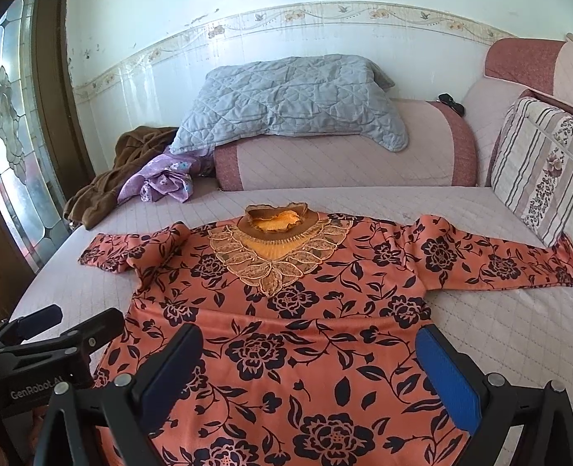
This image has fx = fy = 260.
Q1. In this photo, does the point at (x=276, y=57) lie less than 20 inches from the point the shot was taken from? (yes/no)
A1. No

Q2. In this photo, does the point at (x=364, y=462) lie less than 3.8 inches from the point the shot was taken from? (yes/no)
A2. No

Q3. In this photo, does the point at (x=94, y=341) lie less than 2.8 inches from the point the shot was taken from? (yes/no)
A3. No

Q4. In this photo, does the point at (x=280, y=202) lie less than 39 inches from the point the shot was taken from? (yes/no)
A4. Yes

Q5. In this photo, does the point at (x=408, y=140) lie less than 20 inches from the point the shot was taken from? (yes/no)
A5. No

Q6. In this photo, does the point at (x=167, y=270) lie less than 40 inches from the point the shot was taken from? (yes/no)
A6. Yes

